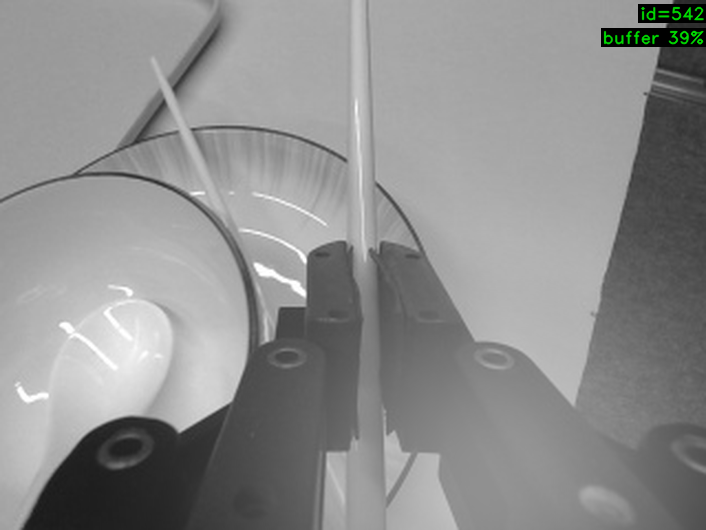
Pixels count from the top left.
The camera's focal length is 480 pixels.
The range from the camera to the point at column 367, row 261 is 5 in.
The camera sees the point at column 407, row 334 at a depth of 3 in.
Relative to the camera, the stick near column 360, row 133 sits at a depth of 6 in.
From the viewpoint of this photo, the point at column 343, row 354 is 3 in away.
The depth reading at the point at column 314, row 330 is 3 in.
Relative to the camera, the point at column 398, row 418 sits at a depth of 3 in.
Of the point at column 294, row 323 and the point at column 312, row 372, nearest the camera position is the point at column 312, row 372.
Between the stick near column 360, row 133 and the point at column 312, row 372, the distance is 4 in.
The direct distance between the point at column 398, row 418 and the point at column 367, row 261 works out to 2 in.
